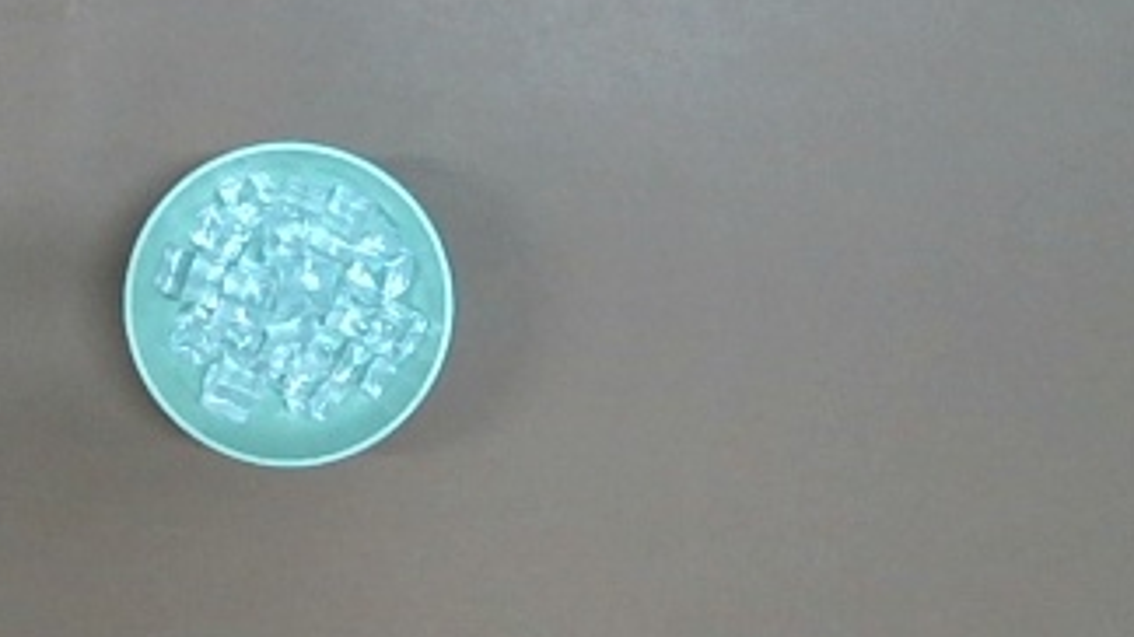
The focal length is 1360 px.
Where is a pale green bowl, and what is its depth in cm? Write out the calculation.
Location: (148, 309)
Edge pixels: (124, 304), (456, 304)
Apparent size = 456 - 124 = 332 px
Real size: about 13.8 cm
Depth = focal length * real size / apparent size = 1360 * 13.8 / 332 = 56.5 cm
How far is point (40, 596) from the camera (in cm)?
62.1
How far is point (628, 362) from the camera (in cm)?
61.5
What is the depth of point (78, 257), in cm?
60.3
